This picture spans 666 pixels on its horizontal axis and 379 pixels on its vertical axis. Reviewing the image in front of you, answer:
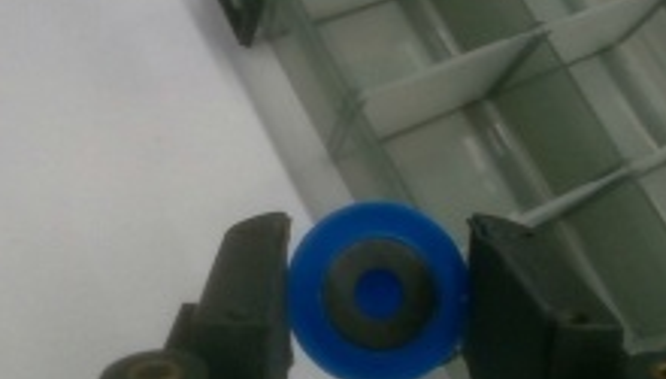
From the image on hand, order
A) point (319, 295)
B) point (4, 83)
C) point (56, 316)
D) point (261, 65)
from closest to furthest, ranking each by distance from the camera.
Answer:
point (319, 295), point (56, 316), point (4, 83), point (261, 65)

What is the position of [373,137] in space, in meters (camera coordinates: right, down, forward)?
(0.011, -0.013, 0.173)

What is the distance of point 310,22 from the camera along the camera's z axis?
0.590 ft

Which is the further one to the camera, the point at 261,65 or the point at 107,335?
the point at 261,65

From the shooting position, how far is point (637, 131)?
0.792 ft

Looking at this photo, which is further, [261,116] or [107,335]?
[261,116]

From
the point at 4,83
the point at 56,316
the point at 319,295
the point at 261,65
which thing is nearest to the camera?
the point at 319,295

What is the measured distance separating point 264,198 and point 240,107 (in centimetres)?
3.2

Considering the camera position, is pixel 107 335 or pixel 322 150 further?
pixel 322 150

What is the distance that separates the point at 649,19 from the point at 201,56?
0.518 ft

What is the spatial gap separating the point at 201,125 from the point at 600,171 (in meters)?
0.122

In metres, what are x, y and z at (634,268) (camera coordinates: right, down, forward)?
(0.090, 0.024, 0.197)

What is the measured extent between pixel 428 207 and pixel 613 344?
0.474 ft

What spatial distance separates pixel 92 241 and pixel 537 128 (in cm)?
14.2

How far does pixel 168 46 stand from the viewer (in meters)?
0.214

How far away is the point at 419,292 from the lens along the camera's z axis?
0.088 meters

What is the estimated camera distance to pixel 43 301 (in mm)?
178

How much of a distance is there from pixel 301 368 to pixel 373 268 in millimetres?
108

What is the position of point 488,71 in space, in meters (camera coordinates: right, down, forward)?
(0.048, -0.036, 0.208)

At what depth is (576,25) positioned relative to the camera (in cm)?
20.8

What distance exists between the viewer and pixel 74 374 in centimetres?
17.3

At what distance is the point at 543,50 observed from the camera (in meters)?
0.199

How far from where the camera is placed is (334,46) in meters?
0.227
